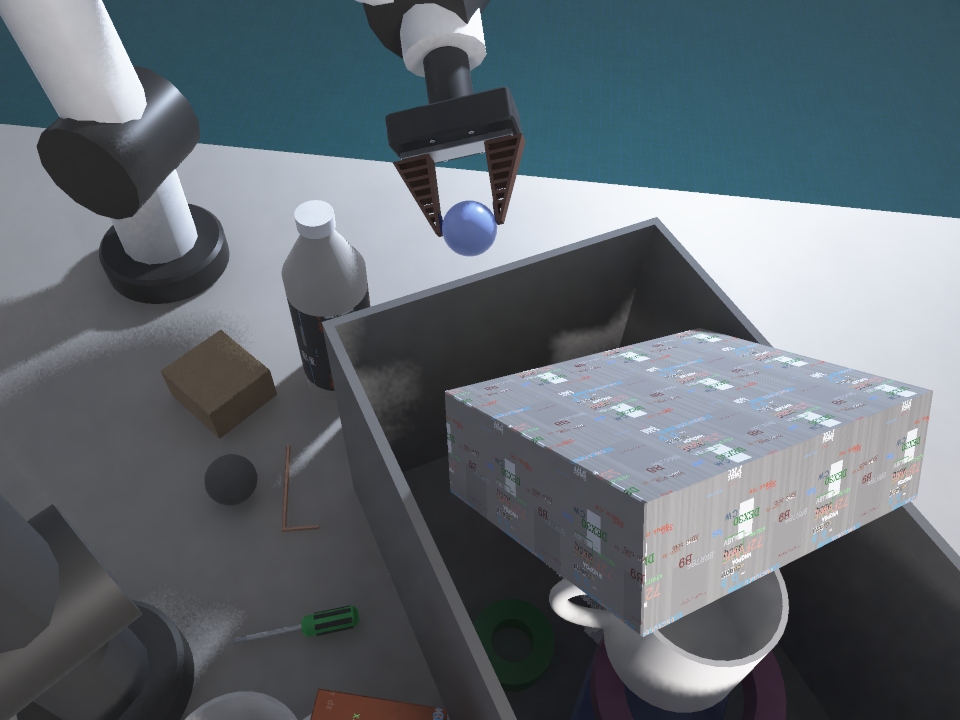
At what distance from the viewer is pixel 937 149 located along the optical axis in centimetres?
248.9

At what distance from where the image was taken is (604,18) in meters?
2.924

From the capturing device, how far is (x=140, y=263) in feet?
2.550

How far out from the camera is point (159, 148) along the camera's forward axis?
68.5cm

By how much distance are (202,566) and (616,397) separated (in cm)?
39.3

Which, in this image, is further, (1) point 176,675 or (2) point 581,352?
(2) point 581,352

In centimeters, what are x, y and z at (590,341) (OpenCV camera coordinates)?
(9.4, -1.6, 65.1)

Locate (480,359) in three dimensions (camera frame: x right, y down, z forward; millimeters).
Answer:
(0, 0, 598)

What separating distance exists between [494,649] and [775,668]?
21.7cm

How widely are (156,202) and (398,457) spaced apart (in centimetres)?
33.9

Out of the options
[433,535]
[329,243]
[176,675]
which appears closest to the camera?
[176,675]

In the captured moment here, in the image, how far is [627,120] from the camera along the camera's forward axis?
252.4cm

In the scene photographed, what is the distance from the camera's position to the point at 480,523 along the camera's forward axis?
0.650m

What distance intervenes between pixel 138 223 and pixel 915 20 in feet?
10.743

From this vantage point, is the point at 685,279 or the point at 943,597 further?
the point at 685,279

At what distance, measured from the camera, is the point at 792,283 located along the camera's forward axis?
0.843m

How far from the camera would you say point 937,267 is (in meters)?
0.867
